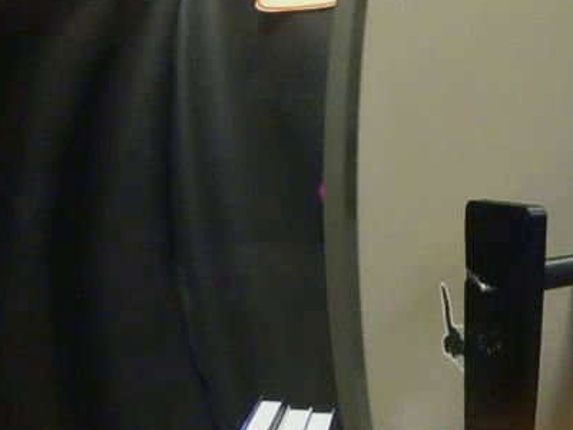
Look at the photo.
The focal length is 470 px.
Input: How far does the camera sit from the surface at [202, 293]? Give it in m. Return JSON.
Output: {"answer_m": 0.746}
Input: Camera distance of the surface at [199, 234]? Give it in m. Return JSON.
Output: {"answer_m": 0.736}
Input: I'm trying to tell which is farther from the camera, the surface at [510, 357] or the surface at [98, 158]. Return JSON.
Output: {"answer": "surface at [98, 158]"}
